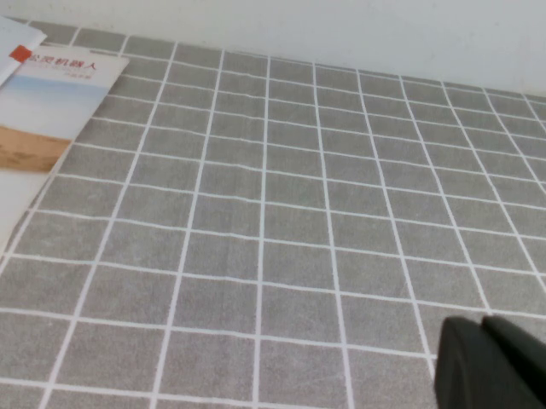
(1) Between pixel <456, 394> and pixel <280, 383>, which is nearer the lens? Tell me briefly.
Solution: Going with pixel <456, 394>.
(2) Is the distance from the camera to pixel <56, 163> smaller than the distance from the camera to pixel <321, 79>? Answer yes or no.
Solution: Yes.
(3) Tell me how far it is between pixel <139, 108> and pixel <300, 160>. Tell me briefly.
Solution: The distance is about 14 cm.
